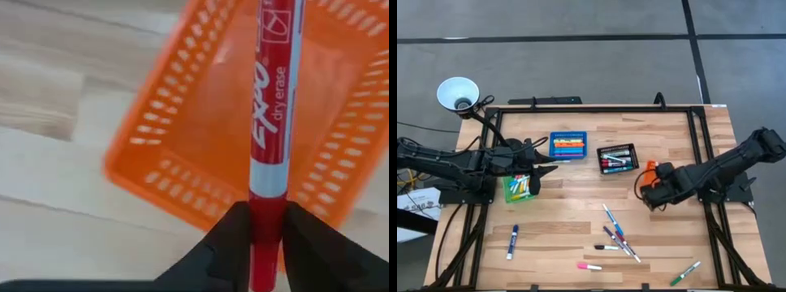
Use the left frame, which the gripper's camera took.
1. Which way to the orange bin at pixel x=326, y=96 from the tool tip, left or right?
For the orange bin at pixel x=326, y=96, it's right.
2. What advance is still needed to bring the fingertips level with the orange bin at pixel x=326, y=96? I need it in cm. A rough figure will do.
Estimated 11 cm.
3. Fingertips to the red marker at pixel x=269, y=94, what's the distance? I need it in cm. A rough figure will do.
I'd put it at 4 cm.
